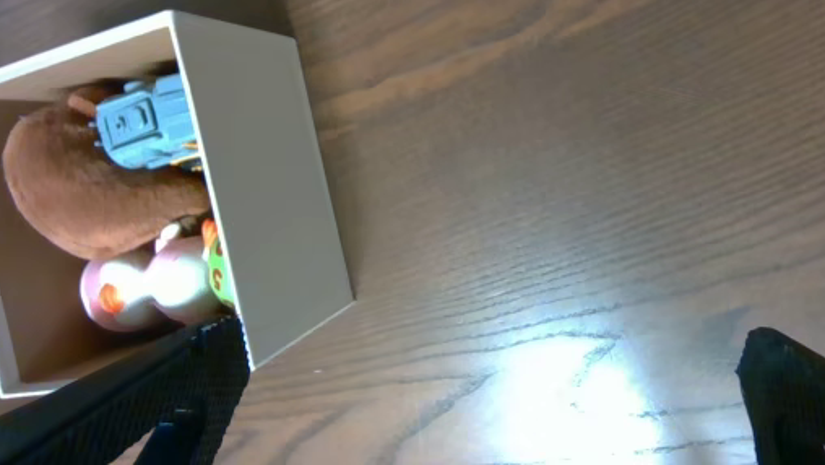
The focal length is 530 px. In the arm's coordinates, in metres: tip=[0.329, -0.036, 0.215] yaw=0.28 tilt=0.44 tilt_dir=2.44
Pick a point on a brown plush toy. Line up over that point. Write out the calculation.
Brown plush toy: pixel (98, 205)
Where the gripper would land: (587, 203)
Error right in the image ≈ -0.286 m
Error up in the image ≈ -0.004 m
Image right, in the arm's axes = (cos(yaw), sin(yaw)) = (cos(0.28), sin(0.28)) = (0.961, 0.276)
Image up, in the arm's axes = (-sin(yaw), cos(yaw)) = (-0.276, 0.961)
Move = error right * image right + error up * image up = -0.286 * (0.961, 0.276) + (-0.004) * (-0.276, 0.961) = (-0.274, -0.083) m
Target = tip + move = (0.329, -0.036) + (-0.274, -0.083) = (0.055, -0.119) m
Distance to move = sqrt((-0.274)^2 + (-0.083)^2) = 0.286 m
Already lined up (within 0.02 m)? 0.286 >= 0.02, so no
